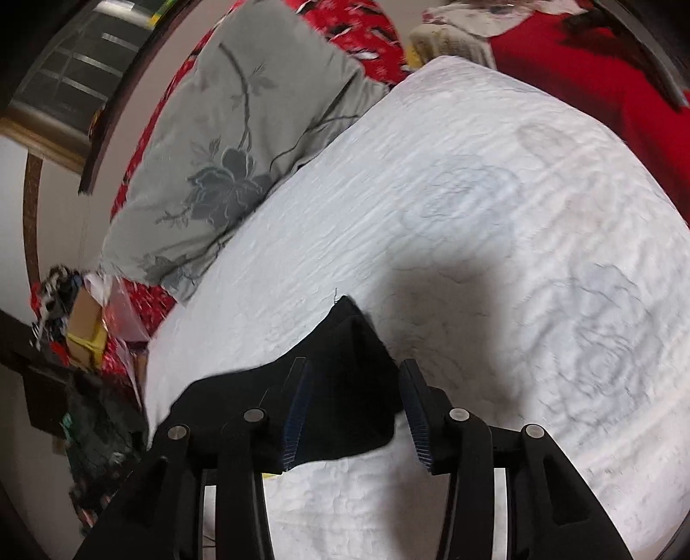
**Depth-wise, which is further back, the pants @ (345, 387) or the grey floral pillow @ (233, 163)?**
The grey floral pillow is further away.

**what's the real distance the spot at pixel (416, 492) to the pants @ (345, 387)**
Estimated: 94 millimeters.

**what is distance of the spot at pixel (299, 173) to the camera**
373 millimeters, roughly.

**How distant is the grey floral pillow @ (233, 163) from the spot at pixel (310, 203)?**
Roughly 160 millimeters in a straight line.

